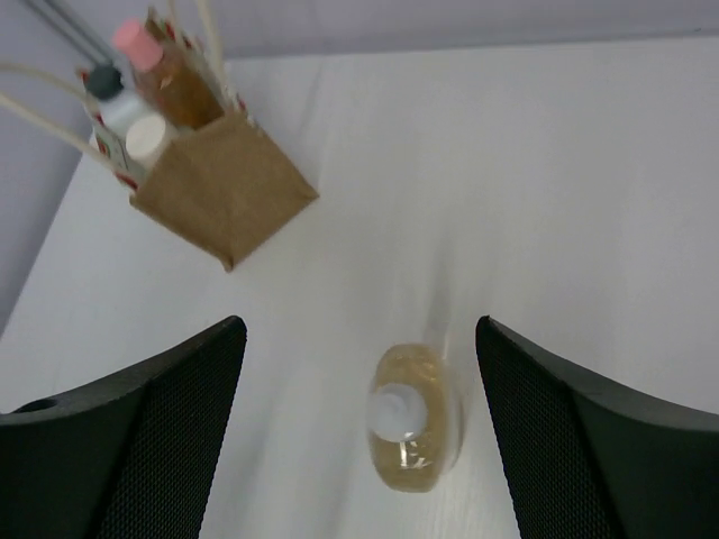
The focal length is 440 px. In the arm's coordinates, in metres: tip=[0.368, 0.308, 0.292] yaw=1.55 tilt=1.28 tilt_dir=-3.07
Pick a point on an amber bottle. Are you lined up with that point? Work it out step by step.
Amber bottle: at (412, 419)
Spot straight below the gripper: (426, 375)
Offset right in the picture ~ -0.004 m
Offset up in the picture ~ -0.025 m
Picture right, in the arm's axes = (cos(yaw), sin(yaw)) = (cos(1.55), sin(1.55)) = (0.021, 1.000)
Picture up, in the arm's axes = (-sin(yaw), cos(yaw)) = (-1.000, 0.021)
Move = offset right * picture right + offset up * picture up = -0.004 * (0.021, 1.000) + (-0.025) * (-1.000, 0.021) = (0.025, -0.005) m
Target = tip + move = (0.368, 0.308) + (0.025, -0.005) = (0.393, 0.303) m
Distance to move = sqrt(0.025**2 + (-0.005)**2) = 0.025 m
Lined up (within 0.02 m)? 0.025 >= 0.02, so no
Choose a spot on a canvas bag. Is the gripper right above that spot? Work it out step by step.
Canvas bag: at (220, 186)
Spot straight below the gripper: (426, 375)
Offset right in the picture ~ -0.202 m
Offset up in the picture ~ 0.201 m
Picture right, in the arm's axes = (cos(yaw), sin(yaw)) = (cos(1.55), sin(1.55)) = (0.021, 1.000)
Picture up, in the arm's axes = (-sin(yaw), cos(yaw)) = (-1.000, 0.021)
Move = offset right * picture right + offset up * picture up = -0.202 * (0.021, 1.000) + 0.201 * (-1.000, 0.021) = (-0.205, -0.198) m
Target = tip + move = (0.368, 0.308) + (-0.205, -0.198) = (0.163, 0.110) m
Distance to move = sqrt((-0.205)**2 + (-0.198)**2) = 0.285 m
Lined up (within 0.02 m)? 0.285 >= 0.02, so no
